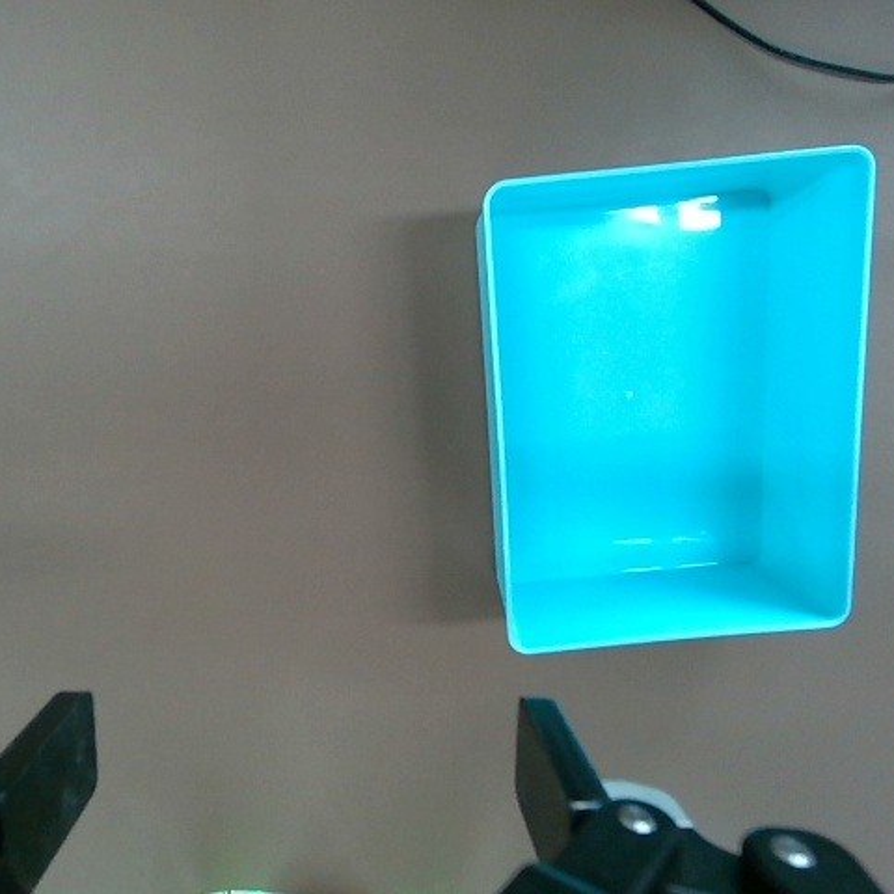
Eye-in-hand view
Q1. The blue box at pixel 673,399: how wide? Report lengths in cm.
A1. 24.6

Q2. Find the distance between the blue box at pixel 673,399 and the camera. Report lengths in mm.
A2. 571

